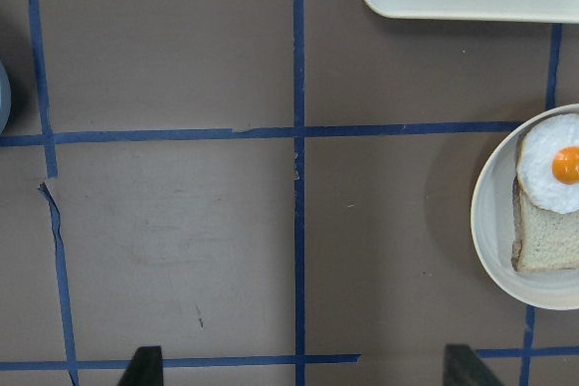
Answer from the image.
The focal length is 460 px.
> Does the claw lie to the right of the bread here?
no
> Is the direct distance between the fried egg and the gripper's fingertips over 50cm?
no
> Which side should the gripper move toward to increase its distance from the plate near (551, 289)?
left
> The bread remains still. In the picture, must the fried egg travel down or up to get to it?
down
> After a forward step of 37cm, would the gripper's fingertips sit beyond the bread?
yes
